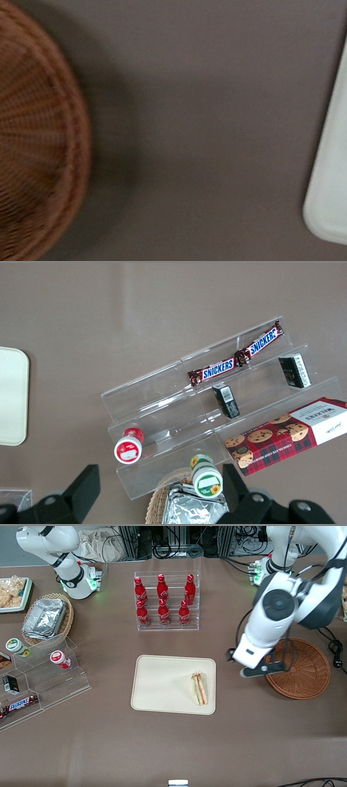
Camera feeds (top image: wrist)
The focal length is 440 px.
Let me know the depth of the point at (265, 70). Report lengths in cm. Number only.
=> 41.8
If I'm looking through this camera, how far away is the point at (30, 98)? Report lengths in cm. Number only.
=> 45.3
Find the depth of the point at (26, 55). Report lengths in cm. Number only.
=> 44.4
What's the as-the-crow-flies distance from the point at (324, 233) to the point at (43, 213)? Report lengths in cm. Number only.
=> 28.4
camera to the point at (43, 37) distance pls
Report lengths in cm. Number only.
=> 39.8
I'm checking: the point at (96, 8) further than 100 centimetres from the camera? Return a boolean.
=> False
What depth would a depth sensor at the camera report for the point at (43, 213)? Report lengths in cm. Number only.
=> 46.6
